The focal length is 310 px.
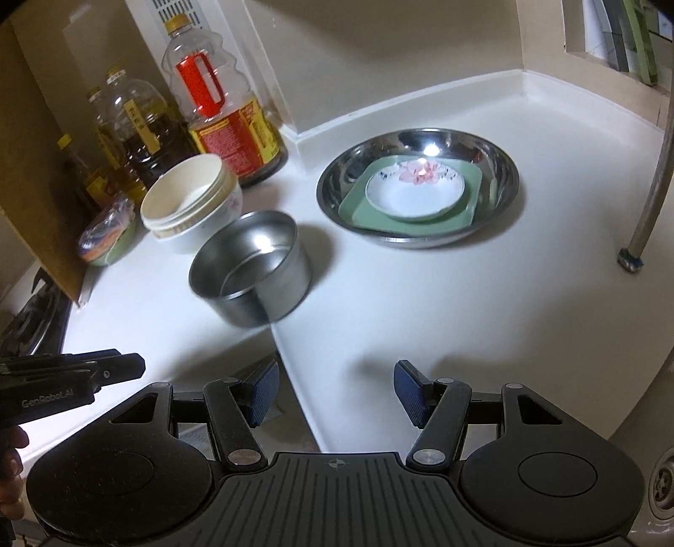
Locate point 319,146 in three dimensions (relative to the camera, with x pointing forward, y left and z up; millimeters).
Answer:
(392, 21, 194)

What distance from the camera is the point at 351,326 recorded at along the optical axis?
25.2cm

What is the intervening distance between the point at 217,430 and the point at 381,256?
241 millimetres

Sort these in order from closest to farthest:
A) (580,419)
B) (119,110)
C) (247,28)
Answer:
(580,419)
(247,28)
(119,110)

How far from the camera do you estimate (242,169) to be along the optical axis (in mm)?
420

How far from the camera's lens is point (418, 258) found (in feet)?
0.901

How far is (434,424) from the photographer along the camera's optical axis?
0.230 ft

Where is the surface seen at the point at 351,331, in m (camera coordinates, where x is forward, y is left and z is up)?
(0.249, -0.013, -0.031)

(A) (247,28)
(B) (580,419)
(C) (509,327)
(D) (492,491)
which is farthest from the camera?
(A) (247,28)

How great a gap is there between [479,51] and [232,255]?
506 millimetres

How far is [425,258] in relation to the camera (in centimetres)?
27.3

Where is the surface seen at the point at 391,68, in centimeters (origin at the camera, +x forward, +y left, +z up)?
(35.9, -8.0, 31.4)

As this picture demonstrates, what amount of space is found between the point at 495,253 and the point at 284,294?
18.8 centimetres

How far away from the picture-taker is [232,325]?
0.286 m

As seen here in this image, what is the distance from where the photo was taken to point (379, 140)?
0.366 m

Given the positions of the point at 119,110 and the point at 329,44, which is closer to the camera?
the point at 329,44

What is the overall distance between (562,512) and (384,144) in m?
0.401

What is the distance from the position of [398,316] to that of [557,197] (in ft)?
0.759

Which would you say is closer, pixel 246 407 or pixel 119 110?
pixel 246 407

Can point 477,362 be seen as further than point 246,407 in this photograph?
Yes

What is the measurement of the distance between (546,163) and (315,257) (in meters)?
0.315

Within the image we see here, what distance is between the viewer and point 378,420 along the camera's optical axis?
0.655 ft

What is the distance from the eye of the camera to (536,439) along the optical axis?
5.7 centimetres
